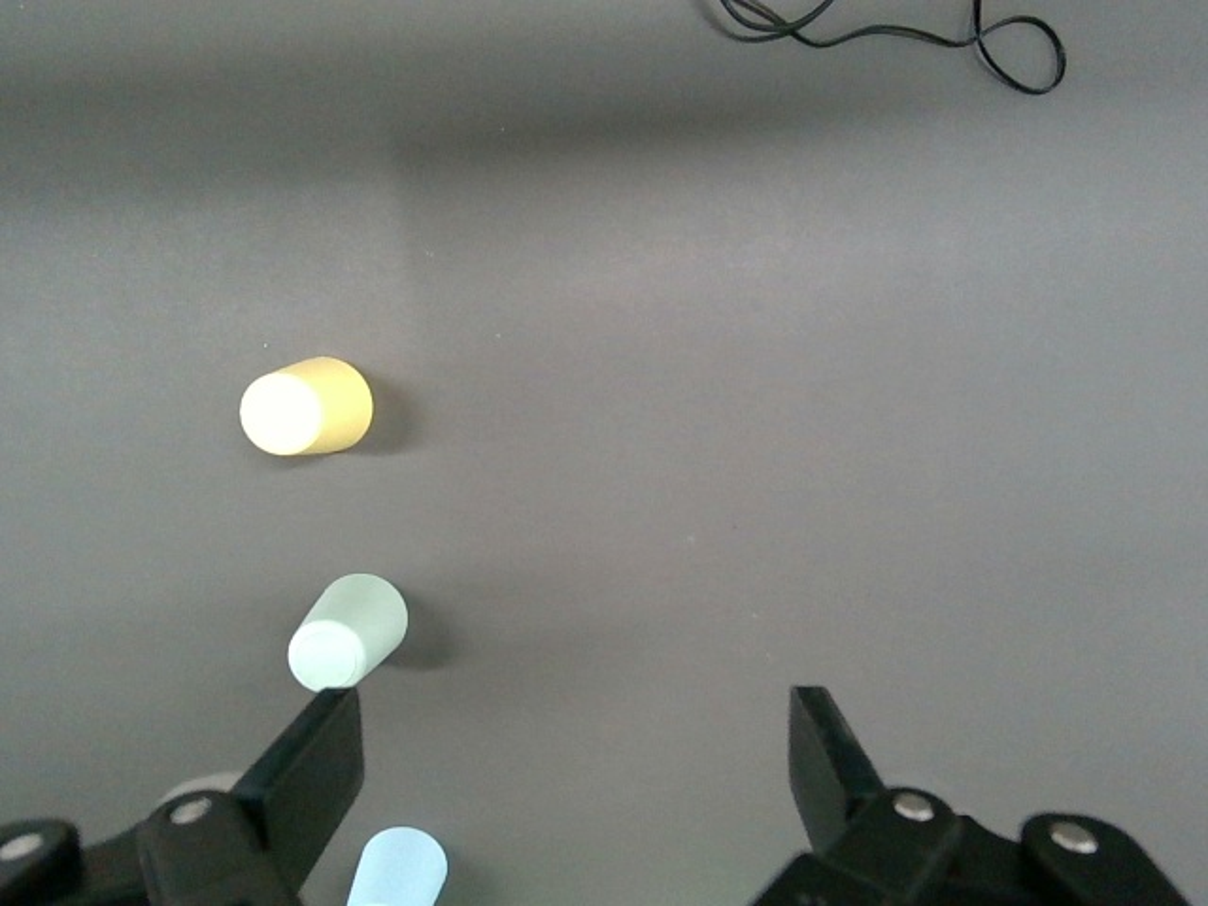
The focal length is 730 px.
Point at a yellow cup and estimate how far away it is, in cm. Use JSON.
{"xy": [312, 406], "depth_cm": 50.0}
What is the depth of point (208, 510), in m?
0.59
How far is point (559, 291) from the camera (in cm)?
57.2
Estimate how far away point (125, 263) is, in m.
0.56
